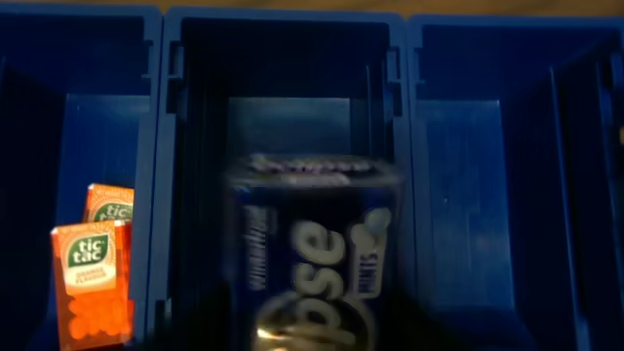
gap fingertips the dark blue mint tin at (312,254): 21 millimeters.
